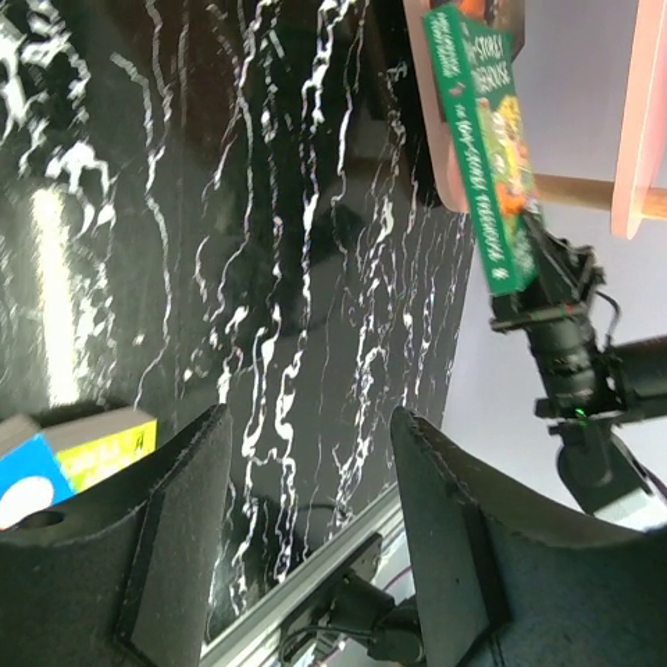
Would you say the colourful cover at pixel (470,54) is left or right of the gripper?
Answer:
Right.
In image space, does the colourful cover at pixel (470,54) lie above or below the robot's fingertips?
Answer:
Above.
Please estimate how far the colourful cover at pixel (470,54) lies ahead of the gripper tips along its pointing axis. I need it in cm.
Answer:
Approx. 31.2 cm.
